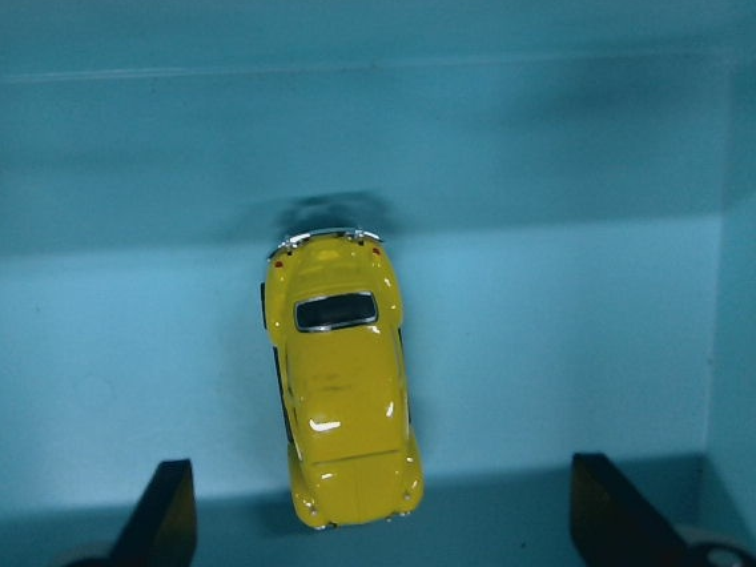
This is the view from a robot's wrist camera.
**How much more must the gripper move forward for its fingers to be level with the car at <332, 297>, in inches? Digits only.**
1.4

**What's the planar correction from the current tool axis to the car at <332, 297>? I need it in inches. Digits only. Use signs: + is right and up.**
(-0.5, 1.5)

